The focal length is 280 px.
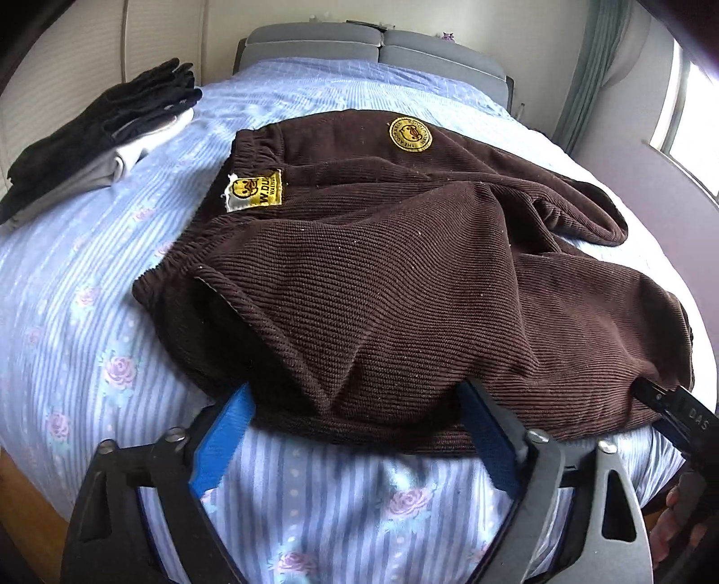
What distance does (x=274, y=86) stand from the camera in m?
0.533

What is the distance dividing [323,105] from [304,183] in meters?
0.345

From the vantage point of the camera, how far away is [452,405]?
0.332 ft

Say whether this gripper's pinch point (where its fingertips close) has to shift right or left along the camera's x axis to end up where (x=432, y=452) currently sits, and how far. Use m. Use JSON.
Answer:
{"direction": "right", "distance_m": 0.032}

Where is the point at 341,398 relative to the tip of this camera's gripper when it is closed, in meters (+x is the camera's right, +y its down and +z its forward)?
(-0.005, -0.002, -0.037)

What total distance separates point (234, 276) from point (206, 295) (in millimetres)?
17

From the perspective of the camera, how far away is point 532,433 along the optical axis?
0.216ft

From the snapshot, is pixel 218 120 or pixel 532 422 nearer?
pixel 532 422

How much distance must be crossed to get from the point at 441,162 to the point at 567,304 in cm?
17.0

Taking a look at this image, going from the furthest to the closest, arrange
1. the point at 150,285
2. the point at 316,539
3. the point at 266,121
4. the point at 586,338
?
the point at 266,121 → the point at 586,338 → the point at 150,285 → the point at 316,539

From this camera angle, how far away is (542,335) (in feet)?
0.445

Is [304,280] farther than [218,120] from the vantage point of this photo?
No

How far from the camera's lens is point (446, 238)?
0.136 metres

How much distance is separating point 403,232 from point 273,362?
0.259ft

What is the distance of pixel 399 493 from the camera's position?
0.331ft

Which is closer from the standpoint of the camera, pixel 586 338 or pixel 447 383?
pixel 447 383

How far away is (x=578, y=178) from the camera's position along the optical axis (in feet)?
1.460

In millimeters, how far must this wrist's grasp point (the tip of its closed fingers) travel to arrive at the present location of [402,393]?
39

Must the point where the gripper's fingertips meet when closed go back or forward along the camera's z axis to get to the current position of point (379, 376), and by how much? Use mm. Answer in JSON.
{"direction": "back", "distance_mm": 35}

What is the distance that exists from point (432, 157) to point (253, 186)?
16.9cm

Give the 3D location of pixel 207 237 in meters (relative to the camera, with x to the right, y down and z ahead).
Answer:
(-0.086, -0.039, 0.140)

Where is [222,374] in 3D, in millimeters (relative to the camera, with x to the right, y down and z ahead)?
(-55, 29, 102)

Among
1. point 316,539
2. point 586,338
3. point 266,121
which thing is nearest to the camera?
point 316,539

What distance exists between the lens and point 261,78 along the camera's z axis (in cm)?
73.6

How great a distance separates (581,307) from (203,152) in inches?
15.04

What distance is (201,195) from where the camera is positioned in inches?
7.48

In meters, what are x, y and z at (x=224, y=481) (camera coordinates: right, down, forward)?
(-0.057, 0.077, 0.093)
